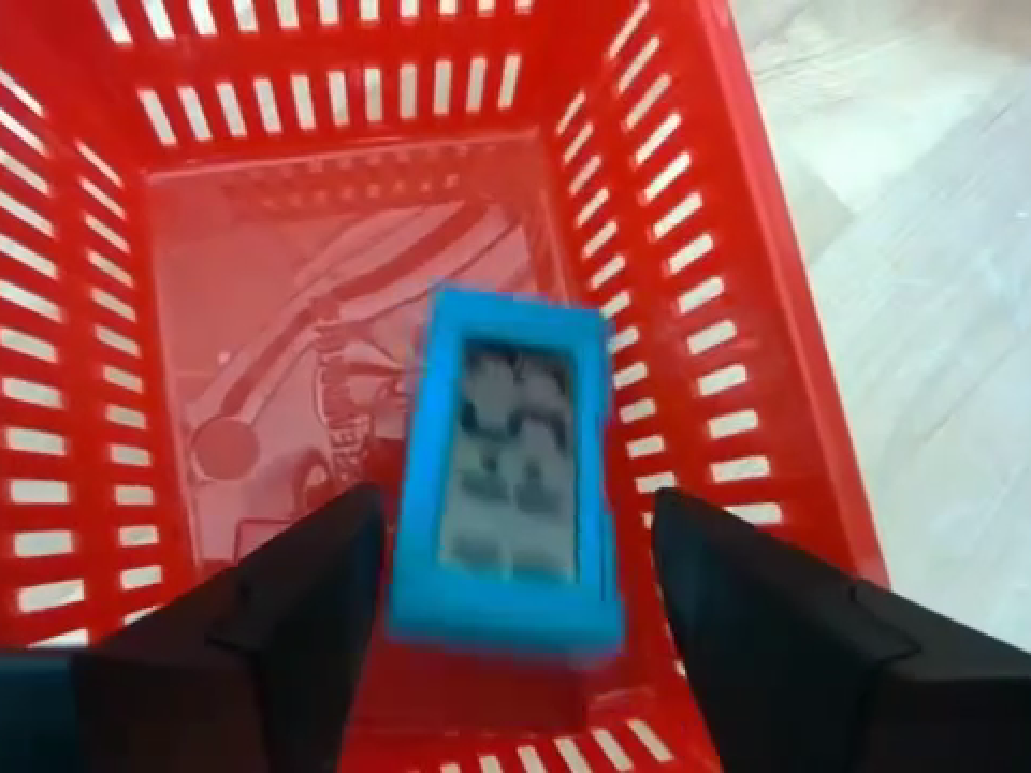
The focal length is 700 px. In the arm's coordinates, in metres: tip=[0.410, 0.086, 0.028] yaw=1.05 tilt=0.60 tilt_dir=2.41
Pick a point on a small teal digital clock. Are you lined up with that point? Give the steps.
Small teal digital clock: pixel (499, 363)
Going straight down, the gripper lands at: (510, 516)
Error right in the picture ≈ -0.001 m
Error up in the picture ≈ 0.026 m
Picture right, in the arm's axes = (cos(yaw), sin(yaw)) = (cos(1.05), sin(1.05)) = (0.498, 0.867)
Picture up, in the arm's axes = (-sin(yaw), cos(yaw)) = (-0.867, 0.498)
Move = error right * picture right + error up * picture up = -0.001 * (0.498, 0.867) + 0.026 * (-0.867, 0.498) = (-0.023, 0.012) m
Goal = tip + move = (0.410, 0.086) + (-0.023, 0.012) = (0.387, 0.098) m
Length of the move = sqrt((-0.023)^2 + 0.012^2) = 0.026 m
Lined up (within 0.02 m)? 0.026 >= 0.02, so no
